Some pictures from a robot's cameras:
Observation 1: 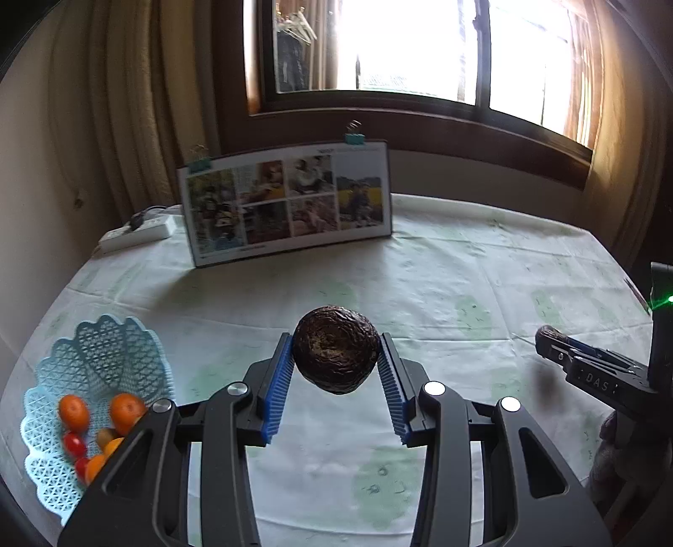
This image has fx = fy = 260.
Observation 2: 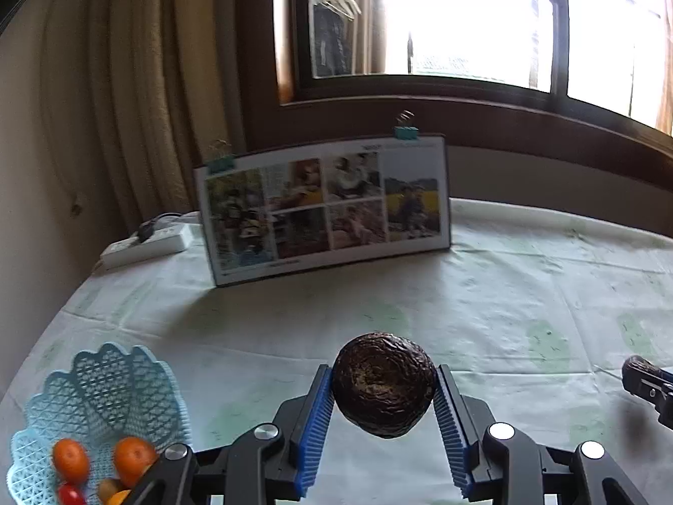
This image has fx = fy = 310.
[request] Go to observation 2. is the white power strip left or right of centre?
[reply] left
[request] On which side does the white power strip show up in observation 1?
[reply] left
